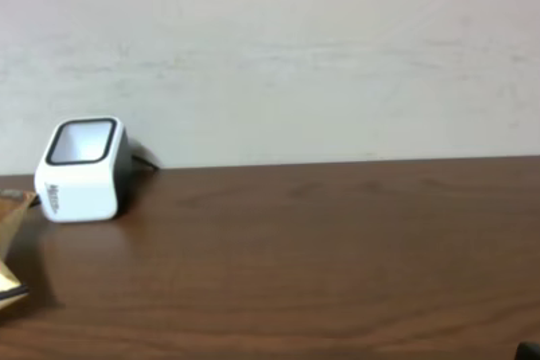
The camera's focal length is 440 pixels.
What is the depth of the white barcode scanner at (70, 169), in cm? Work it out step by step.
Physical size ~ 10.3 cm
Edges: (36, 169), (130, 169)
Size in the image = 130 - 36 = 94 px
Distance from the camera = focal length * physical size / size in the image = 440 * 10.3 / 94 = 48.2 cm
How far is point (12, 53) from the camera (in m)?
0.541
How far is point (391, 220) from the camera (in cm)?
46.4
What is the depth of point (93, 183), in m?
0.471
